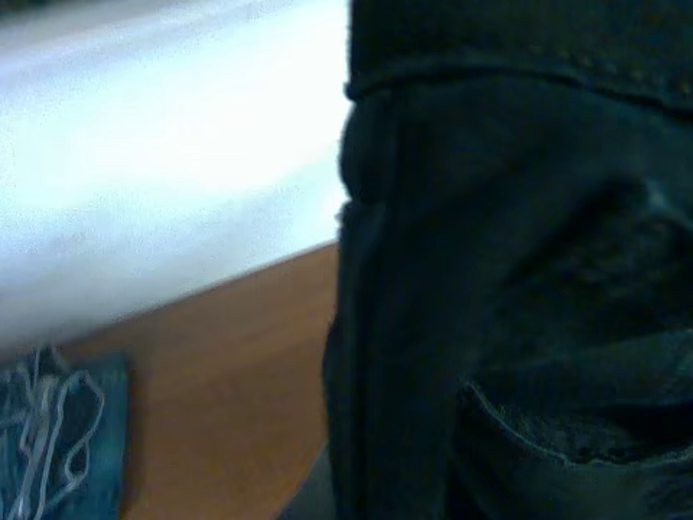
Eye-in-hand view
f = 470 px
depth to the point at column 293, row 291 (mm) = 691
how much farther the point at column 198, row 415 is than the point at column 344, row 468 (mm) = 540
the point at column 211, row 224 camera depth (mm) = 635
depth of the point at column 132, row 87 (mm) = 472
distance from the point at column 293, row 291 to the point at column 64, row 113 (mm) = 347
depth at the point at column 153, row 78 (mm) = 472
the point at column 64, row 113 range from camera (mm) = 471
